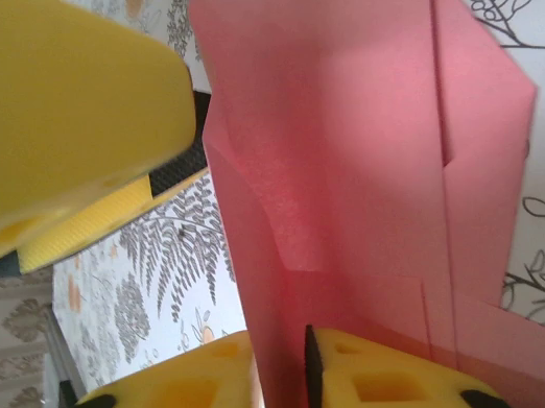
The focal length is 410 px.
**So how far away from us is point (433, 234) in this picture?**
Around 0.080 metres

**Say the depth of point (491, 273).**
Around 0.072 metres

**Camera-to-point (185, 238) range?**
Around 0.185 metres

**How far does the camera sit from point (170, 345)?**
Around 0.202 metres

